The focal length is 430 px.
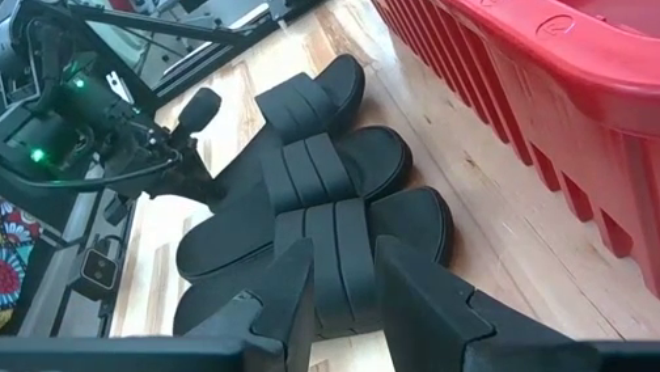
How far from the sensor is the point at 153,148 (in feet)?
1.32

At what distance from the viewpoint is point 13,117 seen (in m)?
0.35

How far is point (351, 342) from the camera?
324 mm

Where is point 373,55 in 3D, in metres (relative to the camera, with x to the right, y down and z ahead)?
(0.057, -0.171, 0.558)

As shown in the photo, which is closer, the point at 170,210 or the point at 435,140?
the point at 435,140

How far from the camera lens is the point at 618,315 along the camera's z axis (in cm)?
25.6

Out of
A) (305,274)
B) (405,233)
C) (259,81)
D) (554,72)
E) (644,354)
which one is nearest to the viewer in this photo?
(644,354)

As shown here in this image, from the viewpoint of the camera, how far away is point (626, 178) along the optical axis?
170 millimetres

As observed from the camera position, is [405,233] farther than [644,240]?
Yes

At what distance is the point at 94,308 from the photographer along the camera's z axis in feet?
1.65

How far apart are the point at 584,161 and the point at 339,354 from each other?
213 mm

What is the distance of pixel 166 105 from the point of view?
31.94 inches

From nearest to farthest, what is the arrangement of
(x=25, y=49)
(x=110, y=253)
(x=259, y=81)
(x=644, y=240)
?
(x=644, y=240), (x=25, y=49), (x=110, y=253), (x=259, y=81)

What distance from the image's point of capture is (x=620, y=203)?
0.20m

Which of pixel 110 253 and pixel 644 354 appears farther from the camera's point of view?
pixel 110 253

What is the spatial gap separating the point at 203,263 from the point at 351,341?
6.69 inches

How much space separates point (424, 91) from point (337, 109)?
0.10 metres

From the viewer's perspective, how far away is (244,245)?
0.41 meters

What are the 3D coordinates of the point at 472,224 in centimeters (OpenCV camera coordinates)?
(11.0, 3.0, 33.9)

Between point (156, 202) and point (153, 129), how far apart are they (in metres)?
0.21

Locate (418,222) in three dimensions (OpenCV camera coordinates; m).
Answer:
(0.066, 0.027, 0.326)

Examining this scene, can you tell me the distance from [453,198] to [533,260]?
0.08 metres

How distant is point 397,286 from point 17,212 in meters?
2.72
